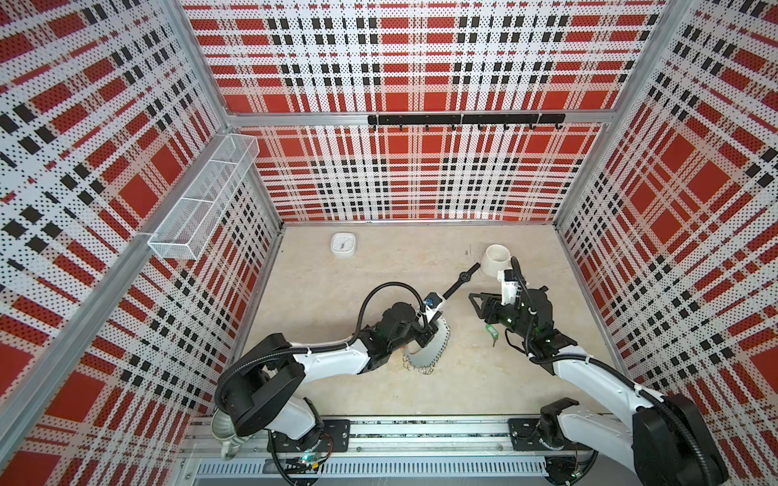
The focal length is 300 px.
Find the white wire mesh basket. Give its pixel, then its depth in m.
(180, 235), 0.690 m
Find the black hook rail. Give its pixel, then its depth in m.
(454, 120), 0.920 m
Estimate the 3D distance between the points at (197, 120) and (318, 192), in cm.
44.5
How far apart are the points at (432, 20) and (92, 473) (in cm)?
118.4
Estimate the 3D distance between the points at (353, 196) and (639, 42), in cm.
99.3
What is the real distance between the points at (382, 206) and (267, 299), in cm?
57.1
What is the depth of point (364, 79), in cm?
85.2
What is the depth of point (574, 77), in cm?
85.4
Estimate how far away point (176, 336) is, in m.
0.734
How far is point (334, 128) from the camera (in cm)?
97.3
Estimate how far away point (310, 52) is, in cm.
79.7
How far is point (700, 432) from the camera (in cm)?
41.4
